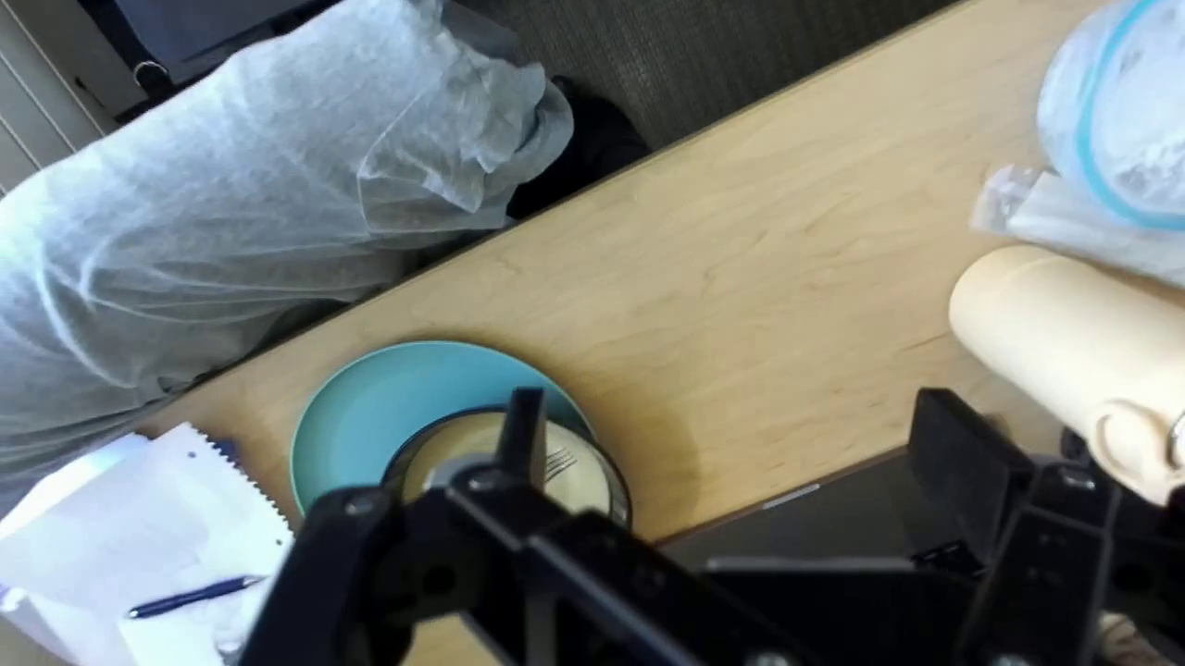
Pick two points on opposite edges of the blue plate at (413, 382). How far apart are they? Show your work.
Physical size ≈ 21.8 cm
Edges: (292, 443), (548, 379)
Apparent size = √((548 − 292)² + (443 − 379)²) = 264 px
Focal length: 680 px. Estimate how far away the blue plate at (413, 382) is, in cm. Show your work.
Distance = focal length × physical size ÷ apparent size = 680 × 21.8 ÷ 264 = 56.2 cm
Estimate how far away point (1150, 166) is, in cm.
44.0
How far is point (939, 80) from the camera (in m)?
0.472
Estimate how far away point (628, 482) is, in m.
0.594
